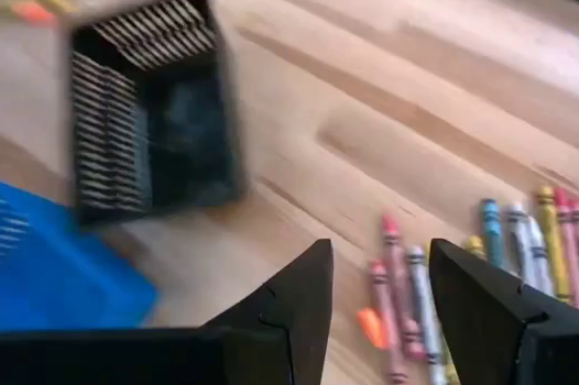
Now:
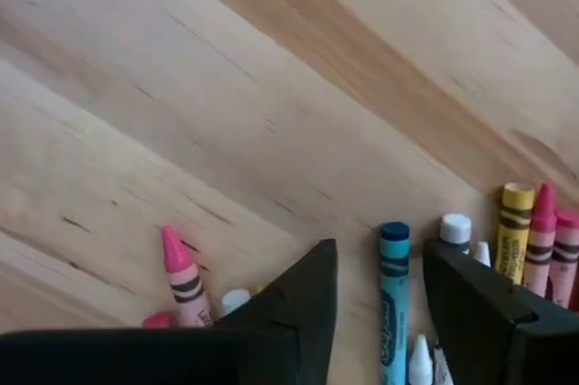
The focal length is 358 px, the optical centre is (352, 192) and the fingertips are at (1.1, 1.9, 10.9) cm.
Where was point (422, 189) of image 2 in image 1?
[498, 192]
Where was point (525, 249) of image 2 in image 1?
[555, 215]
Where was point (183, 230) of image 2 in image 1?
[391, 216]
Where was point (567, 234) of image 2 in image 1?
[575, 207]
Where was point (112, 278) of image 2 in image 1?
[354, 241]
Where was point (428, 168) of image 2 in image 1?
[500, 182]
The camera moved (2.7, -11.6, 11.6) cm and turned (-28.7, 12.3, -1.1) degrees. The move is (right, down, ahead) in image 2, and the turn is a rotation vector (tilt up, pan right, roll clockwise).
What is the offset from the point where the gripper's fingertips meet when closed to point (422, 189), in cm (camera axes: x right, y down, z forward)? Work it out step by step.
Match in image 1: (498, 192)
Lens distortion: small
Without the rotation = (498, 192) rotated by (28.7, -12.3, 1.1) degrees = (428, 5)
Parallax in y = 5 − 189 = -184 px
Pixels from centre = 5 − 192 = -187 px
Depth = (focal length × move down − pixels from centre × move ahead) / parallax = (358 × (-11.6) − (-187) × 11.6) / (-184) = (-4152.8 − (-2169.2)) / (-184) = -1983.6 / (-184) = 10.8 cm
Right of the camera = (x − centre x) × depth / focal length = (422 − 352) × 10.8 / 358 = 2.1 cm
Down from the camera = (y − centre y) × depth / focal length = (189 − 192) × 10.8 / 358 = -0.1 cm
Offset = (right, down, depth) − fingertips = (2.1, -0.1, 10.8) − (1.1, 1.9, 10.9) = (1.0, -2.0, -0.1) cm
Between the fingers? no
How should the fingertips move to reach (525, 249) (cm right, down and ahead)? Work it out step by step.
Match in image 1: (555, 215)
Lens distortion: small
Without the rotation = (555, 215) rotated by (28.7, -12.3, 1.1) degrees = (477, 35)
Parallax in y = 35 − 249 = -214 px
Pixels from centre = 35 − 192 = -157 px
Depth = (focal length × move down − pixels from centre × move ahead) / parallax = (358 × (-11.6) − (-157) × 11.6) / (-214) = (-4152.8 − (-1821.2)) / (-214) = -2331.6 / (-214) = 10.9 cm
Right of the camera = (x − centre x) × depth / focal length = (525 − 352) × 10.9 / 358 = 5.3 cm
Down from the camera = (y − centre y) × depth / focal length = (249 − 192) × 10.9 / 358 = 1.7 cm
Offset = (right, down, depth) − fingertips = (5.3, 1.7, 10.9) − (1.1, 1.9, 10.9) = (4.2, -0.2, 0.0) cm
Between the fingers? maybe
